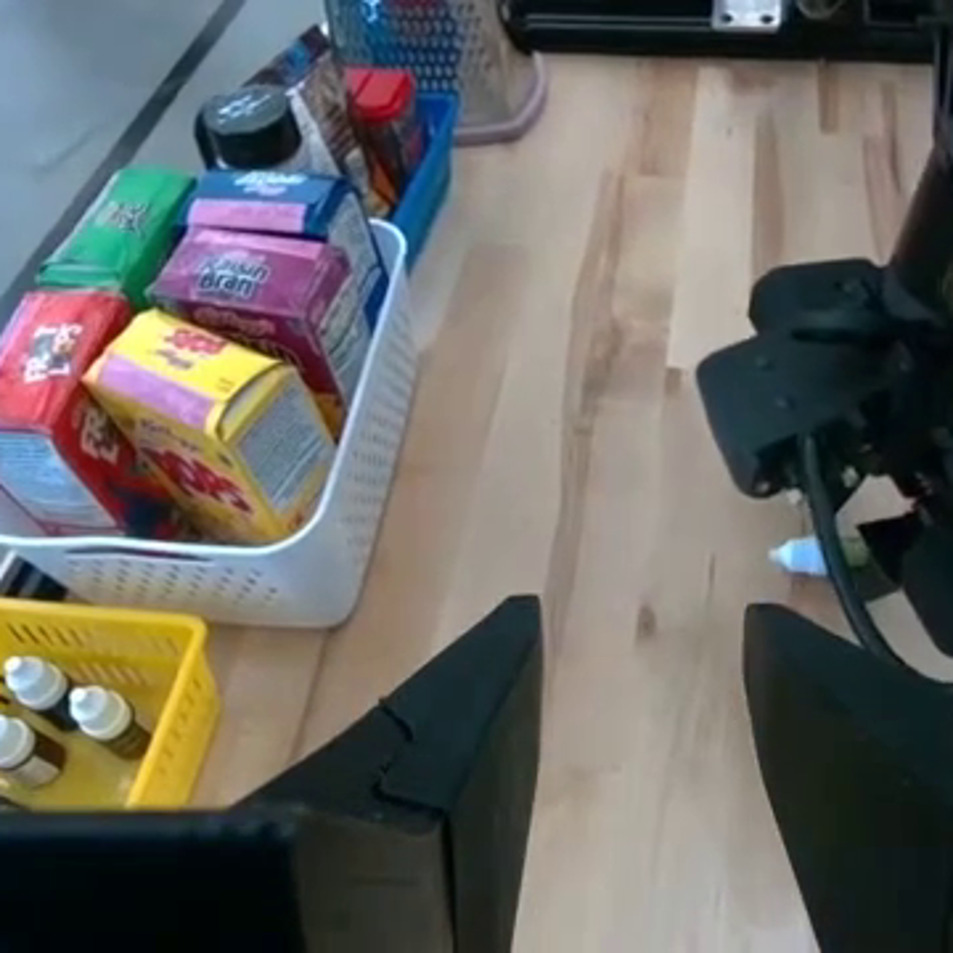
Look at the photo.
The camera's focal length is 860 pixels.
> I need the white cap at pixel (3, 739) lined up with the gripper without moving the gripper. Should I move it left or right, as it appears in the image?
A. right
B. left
A
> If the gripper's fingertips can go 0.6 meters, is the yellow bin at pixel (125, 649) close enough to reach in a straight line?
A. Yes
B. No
A
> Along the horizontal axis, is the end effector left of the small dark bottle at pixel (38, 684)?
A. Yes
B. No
B
